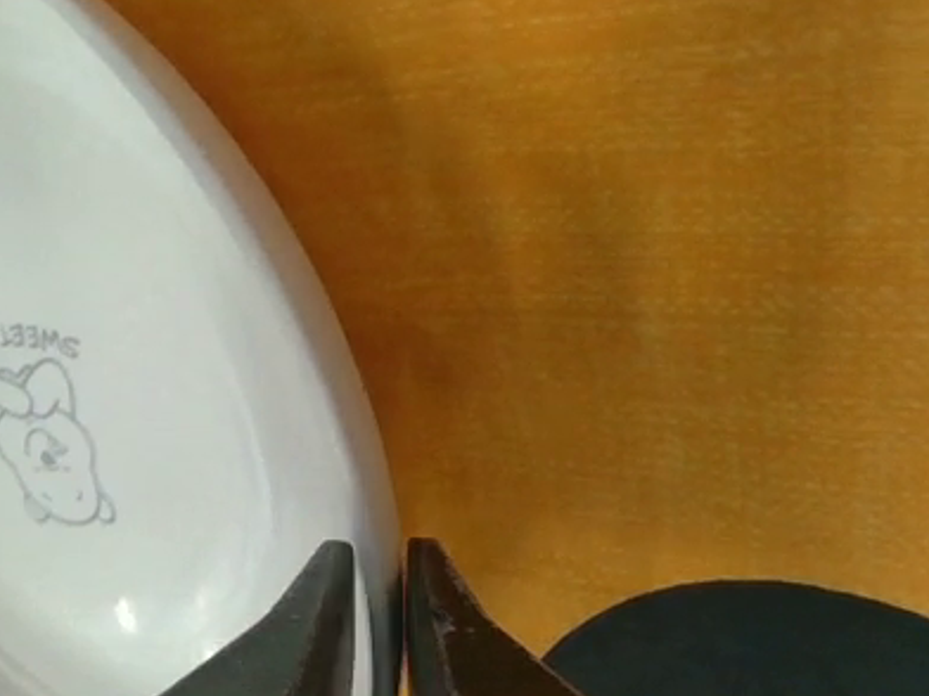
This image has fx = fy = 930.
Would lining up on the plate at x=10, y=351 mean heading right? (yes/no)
no
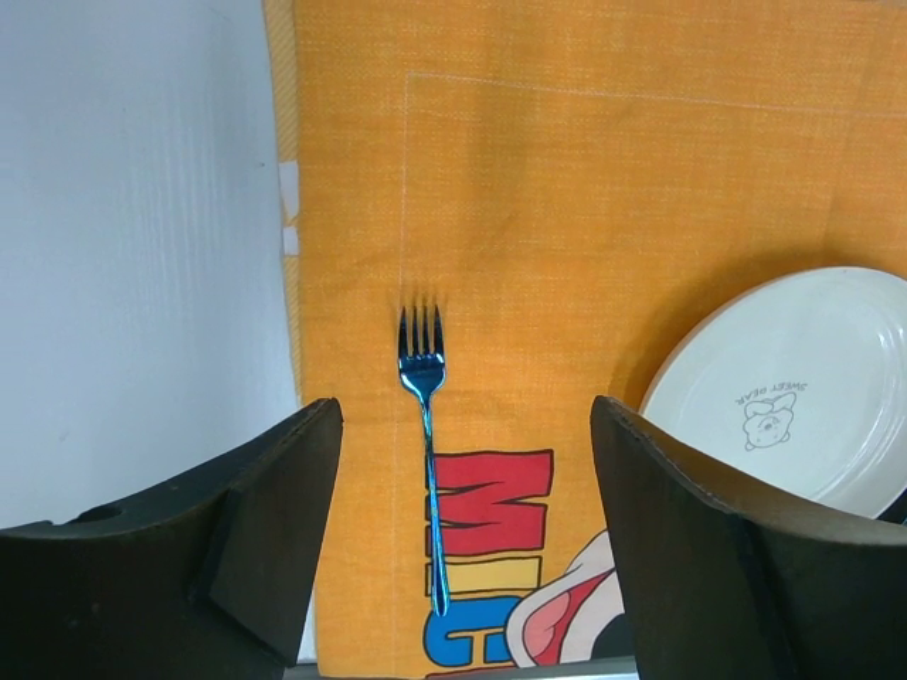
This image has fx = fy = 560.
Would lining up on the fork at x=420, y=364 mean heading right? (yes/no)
no
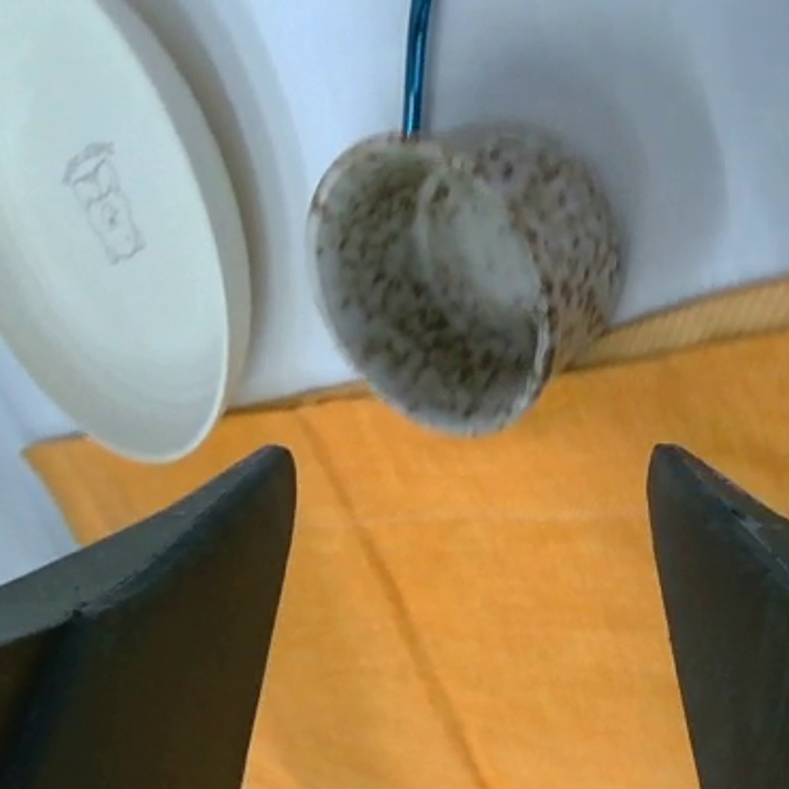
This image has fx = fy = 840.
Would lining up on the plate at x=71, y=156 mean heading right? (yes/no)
no
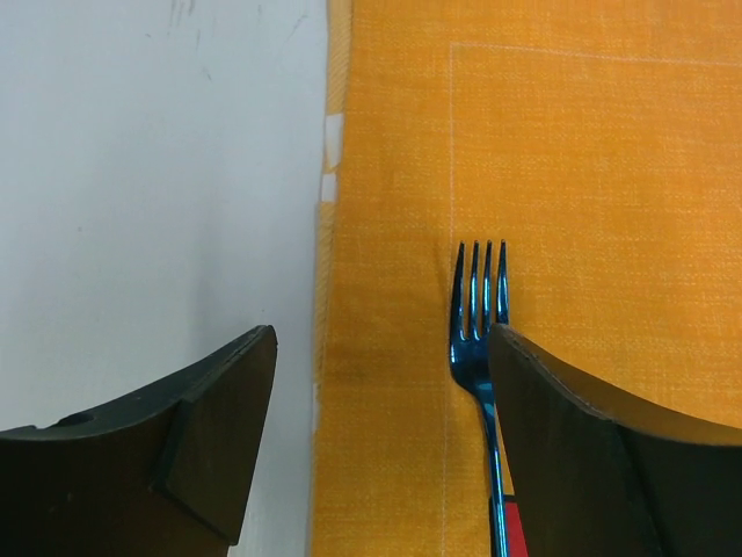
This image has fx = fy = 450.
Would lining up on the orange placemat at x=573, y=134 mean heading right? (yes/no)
yes
